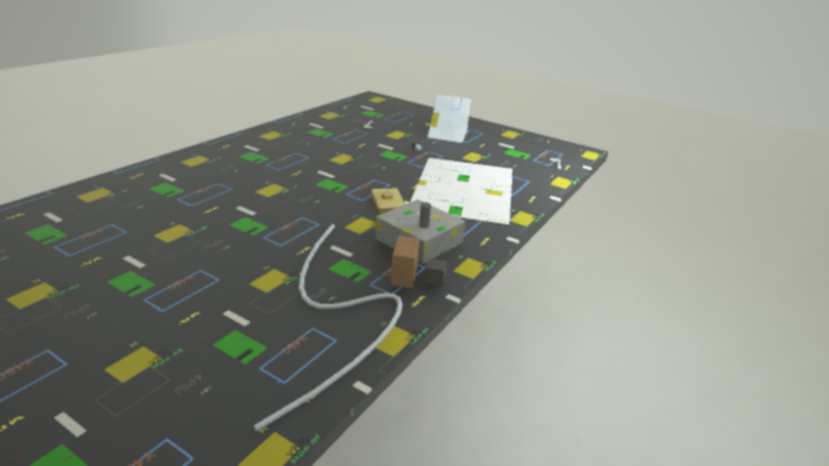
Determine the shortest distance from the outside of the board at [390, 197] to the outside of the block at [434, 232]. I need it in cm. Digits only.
3.6
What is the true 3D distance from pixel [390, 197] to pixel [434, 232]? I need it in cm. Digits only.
20.7
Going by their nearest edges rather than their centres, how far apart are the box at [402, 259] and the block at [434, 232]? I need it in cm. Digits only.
1.5
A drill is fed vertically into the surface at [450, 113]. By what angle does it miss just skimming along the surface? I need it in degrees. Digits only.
44
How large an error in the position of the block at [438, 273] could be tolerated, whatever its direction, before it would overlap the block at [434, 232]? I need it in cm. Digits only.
2.9
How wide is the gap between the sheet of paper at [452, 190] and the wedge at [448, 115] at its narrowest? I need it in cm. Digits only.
14.8
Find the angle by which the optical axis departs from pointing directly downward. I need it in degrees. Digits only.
61
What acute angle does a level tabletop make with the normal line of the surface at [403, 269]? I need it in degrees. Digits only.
0
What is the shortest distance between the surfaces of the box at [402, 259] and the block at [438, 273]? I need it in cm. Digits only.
1.8
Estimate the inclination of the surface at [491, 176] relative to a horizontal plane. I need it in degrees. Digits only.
0
